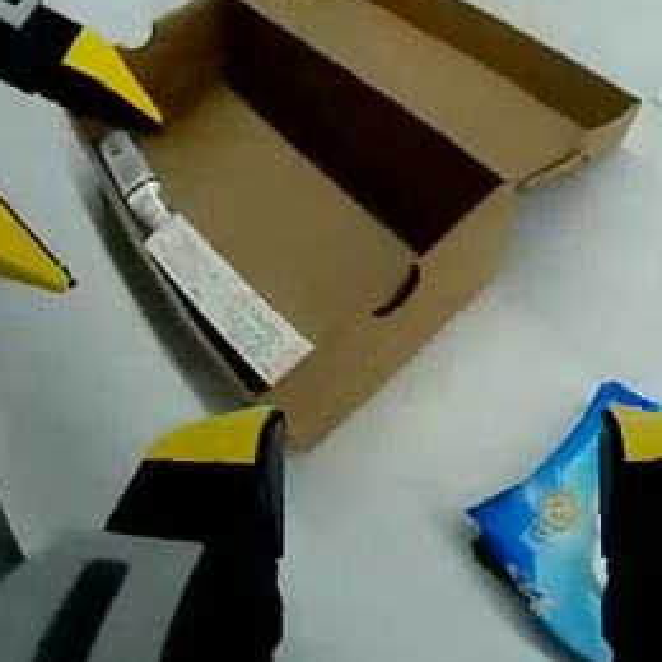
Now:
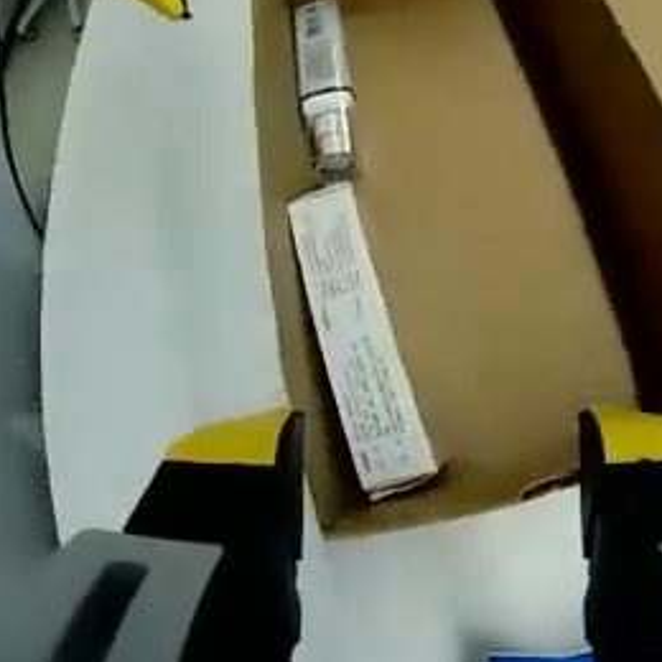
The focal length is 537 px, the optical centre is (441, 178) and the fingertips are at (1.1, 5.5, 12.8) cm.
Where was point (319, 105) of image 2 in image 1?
[138, 198]
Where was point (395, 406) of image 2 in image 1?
[266, 321]
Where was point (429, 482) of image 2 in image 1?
[315, 355]
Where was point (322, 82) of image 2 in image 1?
[134, 182]
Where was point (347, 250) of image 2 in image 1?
[193, 248]
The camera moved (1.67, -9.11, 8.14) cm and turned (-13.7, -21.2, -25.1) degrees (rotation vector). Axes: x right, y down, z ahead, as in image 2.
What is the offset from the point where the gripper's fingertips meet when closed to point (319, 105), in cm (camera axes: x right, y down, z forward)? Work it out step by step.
In image 1: (138, 198)
Lens distortion: too large to triangulate
Depth ≈ 27.7 cm
Right of the camera ≈ -6.4 cm
Down from the camera ≈ -3.9 cm
Offset = (right, down, depth) - fingertips = (-6.4, -3.9, 27.7) - (1.1, 5.5, 12.8) = (-7.5, -9.4, 14.9) cm
Between the fingers? no
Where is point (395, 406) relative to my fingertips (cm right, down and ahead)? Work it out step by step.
In image 1: (266, 321)
Lens distortion: noticeable, but triangulation still works here
Without the rotation = (266, 321) rotated by (13.7, 21.2, 25.1) degrees = (454, 149)
Parallax in y = 149 - 406 = -257 px
Pixels from centre = 149 - 178 = -29 px
Depth = (focal length · move down - pixels from centre · move ahead) / parallax = (537 · (-9.11) - (-29) · 8.14) / (-257) = (-4892.07 - (-236.06)) / (-257) = -4656.01 / (-257) = 18.1 cm
Right of the camera ≈ -1.6 cm
Down from the camera ≈ 8.2 cm
Offset = (right, down, depth) - fingertips = (-1.6, 8.2, 18.1) - (1.1, 5.5, 12.8) = (-2.7, 2.7, 5.3) cm
Between the fingers? no
